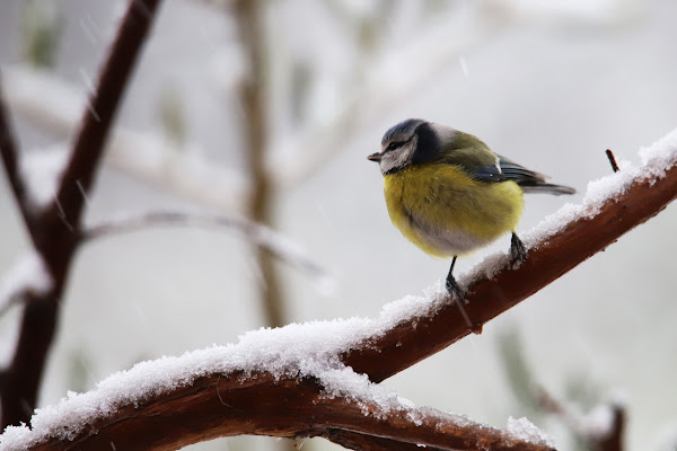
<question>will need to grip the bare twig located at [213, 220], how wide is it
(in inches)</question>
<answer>~0.3 inches.</answer>
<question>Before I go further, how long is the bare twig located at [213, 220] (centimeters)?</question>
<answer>~17.0 centimeters.</answer>
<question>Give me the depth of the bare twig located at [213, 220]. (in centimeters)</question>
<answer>~70.2 centimeters.</answer>
